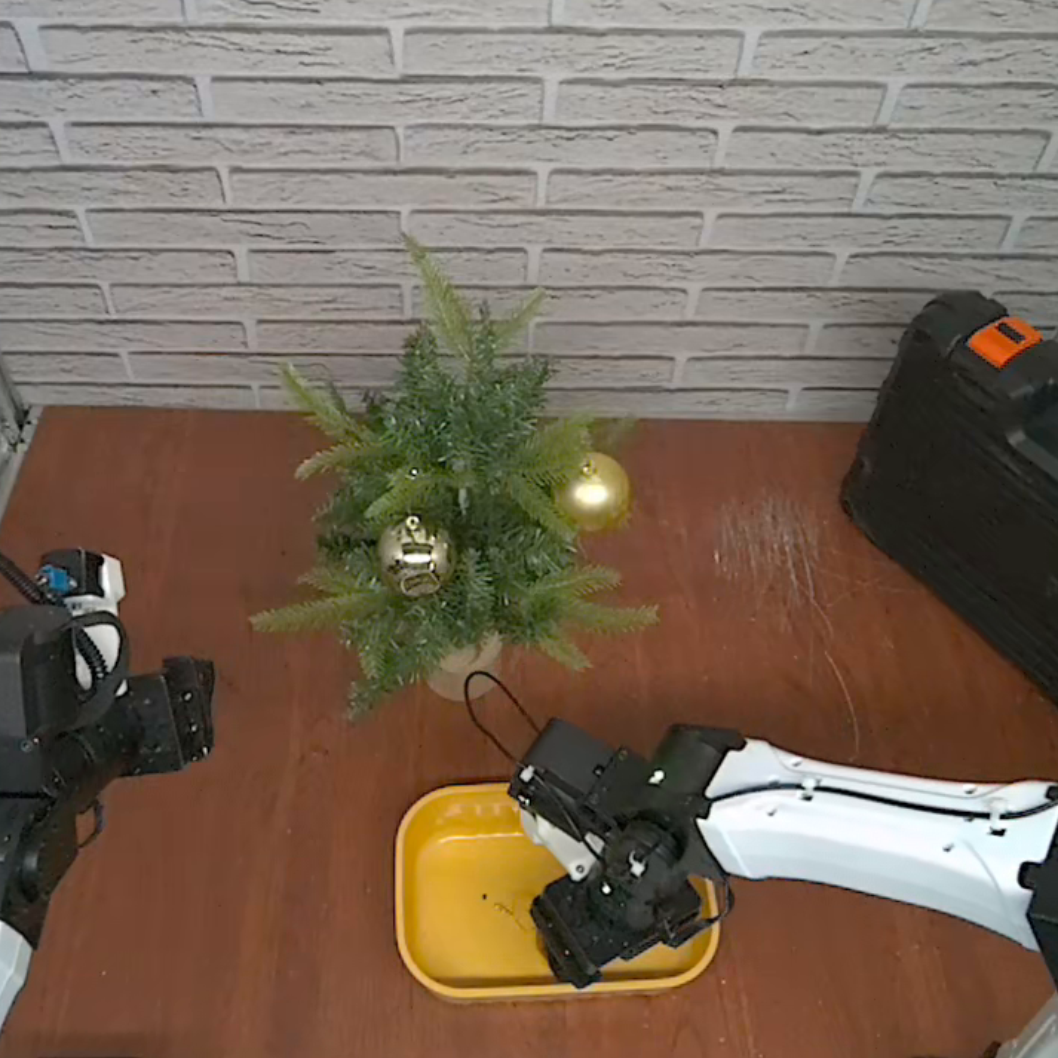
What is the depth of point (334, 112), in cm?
98.7
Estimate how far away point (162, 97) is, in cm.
97.2
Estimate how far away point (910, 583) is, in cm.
108.6
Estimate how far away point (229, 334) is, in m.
1.186
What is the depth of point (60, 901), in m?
0.889
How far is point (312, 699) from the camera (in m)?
1.004
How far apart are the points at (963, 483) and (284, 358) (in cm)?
71.1
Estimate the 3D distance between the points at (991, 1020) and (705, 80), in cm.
81.8
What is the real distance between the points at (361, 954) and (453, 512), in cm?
36.0
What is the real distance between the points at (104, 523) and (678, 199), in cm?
67.8
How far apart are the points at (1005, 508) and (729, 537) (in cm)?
28.4
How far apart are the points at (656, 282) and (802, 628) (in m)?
0.388
